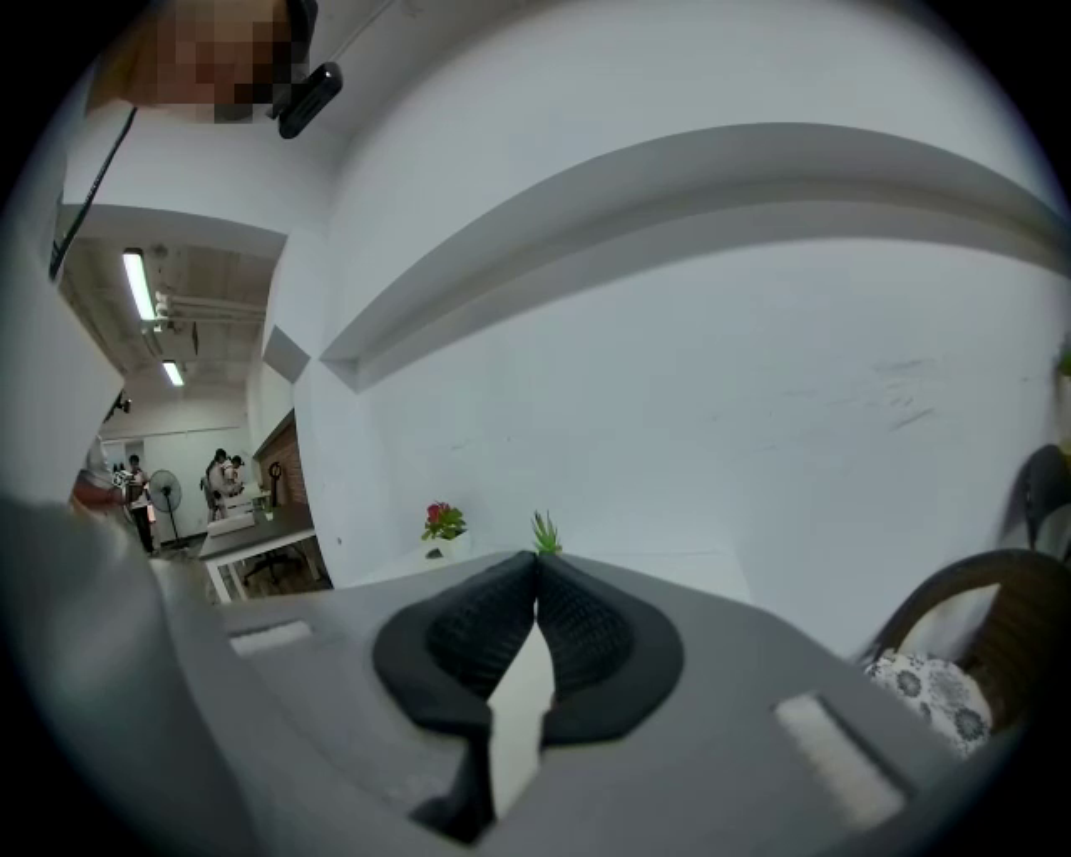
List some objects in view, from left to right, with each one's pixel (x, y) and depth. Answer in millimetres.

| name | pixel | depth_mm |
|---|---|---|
| green potted plant | [445, 528] | 591 |
| green potted plant | [546, 534] | 493 |

